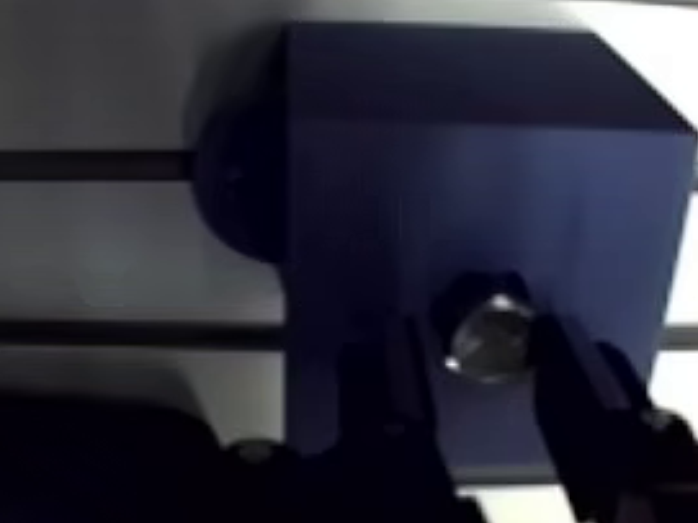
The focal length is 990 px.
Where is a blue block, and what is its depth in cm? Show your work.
Location: (490, 150)
Edge pixels: (285, 237), (682, 229)
Size in the image = √((682 − 285)² + (237 − 229)²) = 397 px
Actual size ≈ 7.2 cm
Depth = focal length × actual size ÷ size in the image = 990 × 7.2 ÷ 397 = 18.0 cm
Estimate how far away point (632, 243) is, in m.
0.173
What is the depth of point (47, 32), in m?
0.227
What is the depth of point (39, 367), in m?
0.273
